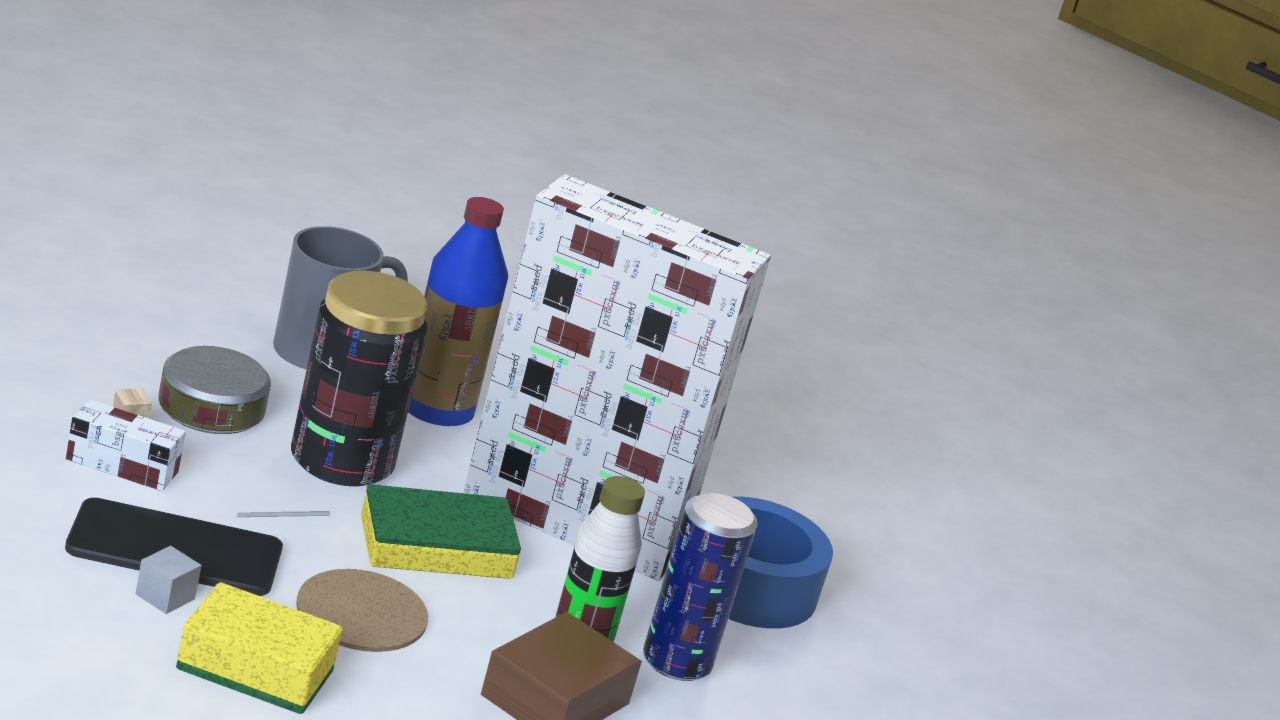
What's the depth to the bottle seen at (605, 558)? Round it. Tell me briefly.
Answer:
Depth: 1.7m.
Please tell me the depth of the coaster seen at (365, 608) as seen from the camera. Round it. Answer in a sentence.
Answer:
Its depth is about 1.8m.
Compute the norm of the vector from the coaster seen at (365, 608) to the sponge seen at (440, 531). Round it. Tell me briefly.
Answer:
Close to 0.1m.
Estimate the distance from the camera to the sponge seen at (440, 531). Round it. Tell me briefly.
Answer:
1.8m, roughly.
distance camera the jar seen at (359, 378)
Round it. Tell me briefly.
Answer:
Depth: 1.9m.
Less than 5m from the camera: is that where point (959, 466) is? (yes/no)
Answer:
yes
